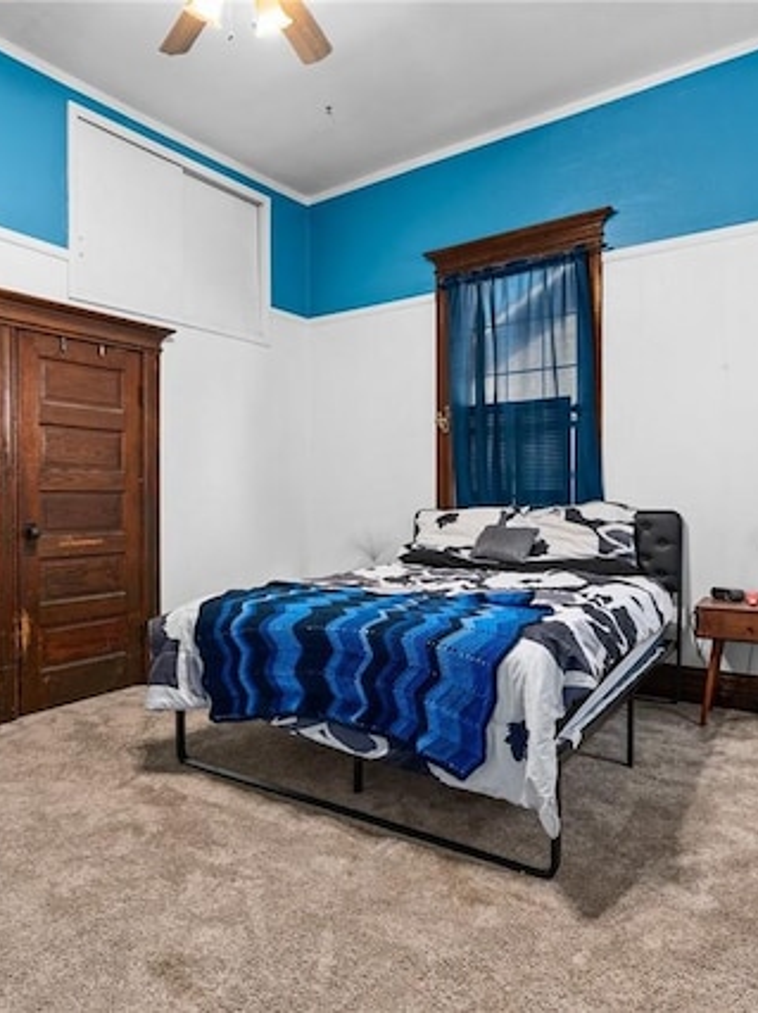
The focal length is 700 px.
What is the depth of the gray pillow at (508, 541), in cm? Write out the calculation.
Endpoints: (475, 540), (535, 546)
True size ≈ 34.1 cm
Apparent size = √((535 - 475)² + (546 - 540)²) = 60 px
Distance from the camera = focal length × true size / apparent size = 700 × 34.1 / 60 = 397.8 cm
